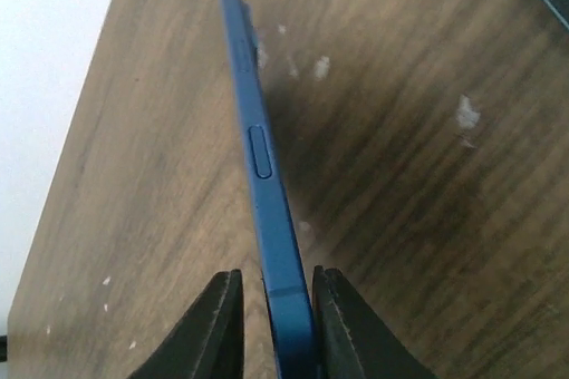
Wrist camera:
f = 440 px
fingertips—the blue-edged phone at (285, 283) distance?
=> roughly 19 millimeters
